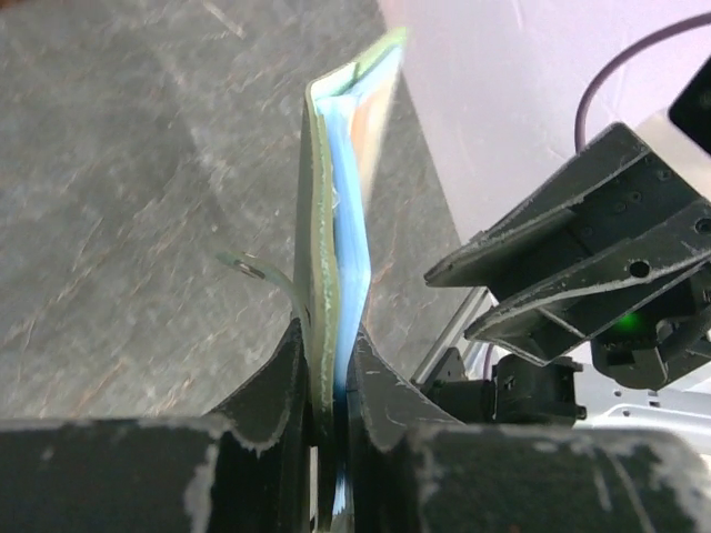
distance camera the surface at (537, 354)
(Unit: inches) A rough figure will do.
9

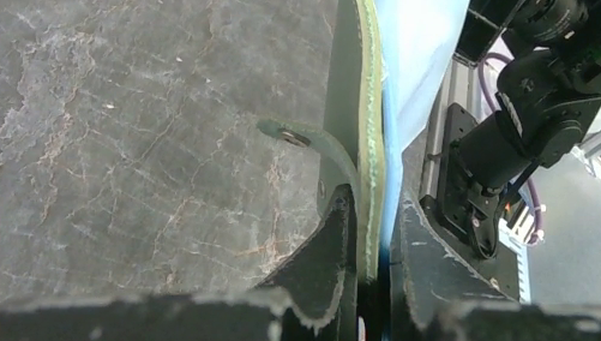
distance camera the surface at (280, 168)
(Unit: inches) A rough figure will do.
14

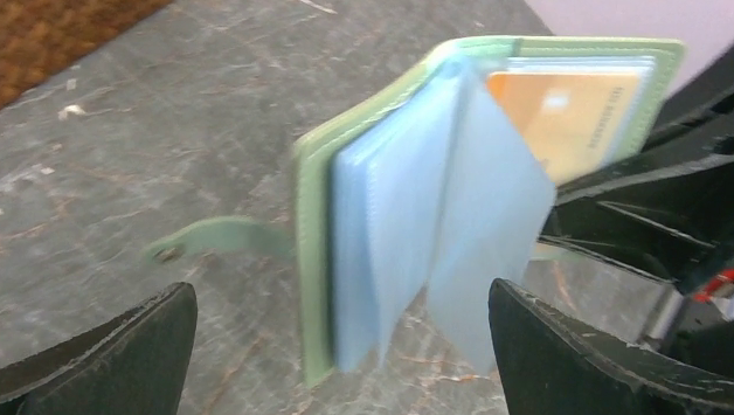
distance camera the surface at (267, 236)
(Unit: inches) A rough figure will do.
11

